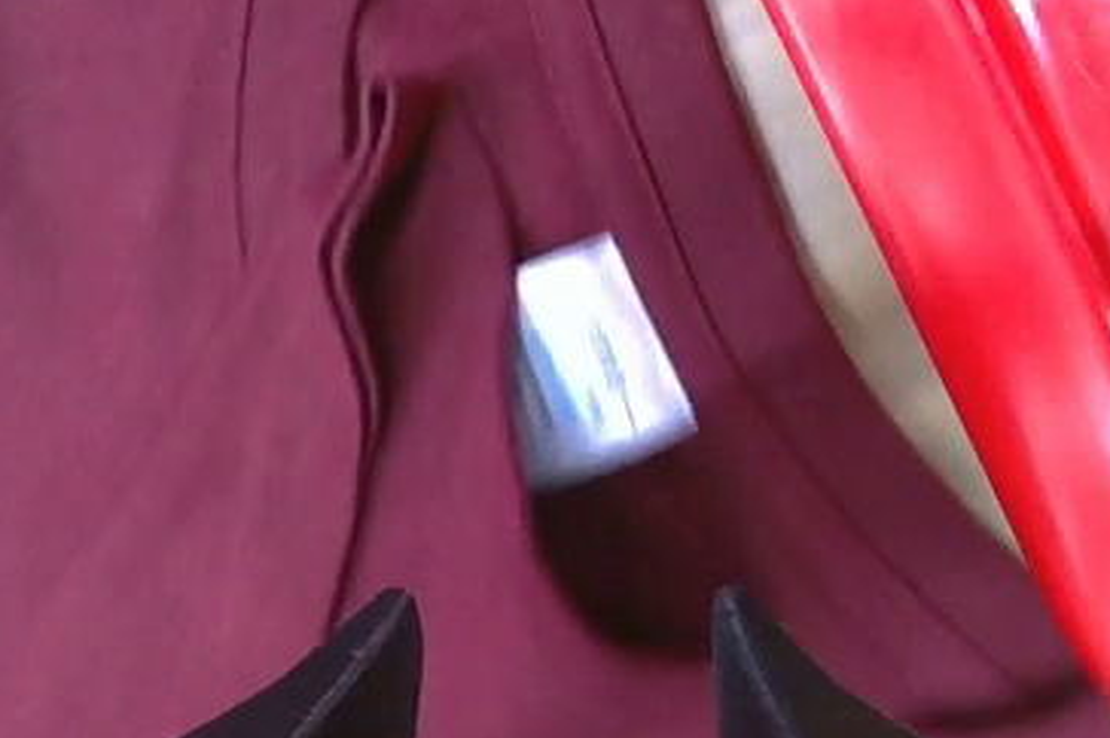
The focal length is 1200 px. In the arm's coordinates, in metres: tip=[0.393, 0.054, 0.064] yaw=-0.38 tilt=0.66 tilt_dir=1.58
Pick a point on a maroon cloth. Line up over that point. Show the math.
Maroon cloth: at (123, 86)
Where the gripper would land: (655, 504)
Gap right in the picture ≈ -0.090 m
Gap up in the picture ≈ 0.066 m
Picture right, in the arm's axes = (cos(yaw), sin(yaw)) = (cos(-0.38), sin(-0.38)) = (0.929, -0.371)
Picture up, in the arm's axes = (-sin(yaw), cos(yaw)) = (0.371, 0.929)
Move = gap right · picture right + gap up · picture up = -0.090 · (0.929, -0.371) + 0.066 · (0.371, 0.929) = (-0.059, 0.095) m
New position = tip + move = (0.393, 0.054) + (-0.059, 0.095) = (0.334, 0.149) m
Distance to move = √((-0.059)² + 0.095²) = 0.112 m
Already lined up (within 0.02 m)? 0.112 ≥ 0.02, so no
